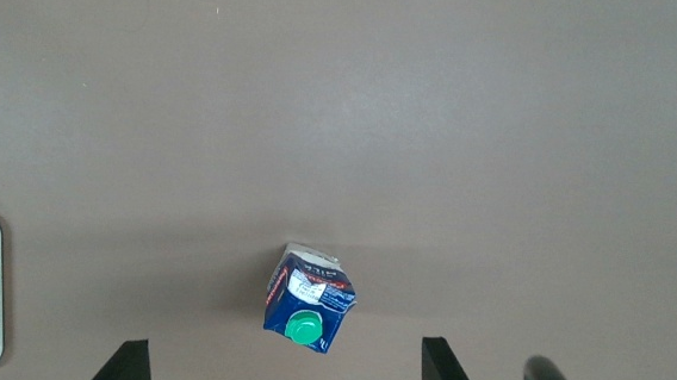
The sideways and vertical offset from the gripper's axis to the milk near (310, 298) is 0.8 cm to the right and 8.1 cm down.
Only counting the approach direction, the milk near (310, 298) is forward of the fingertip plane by 25.5 cm.
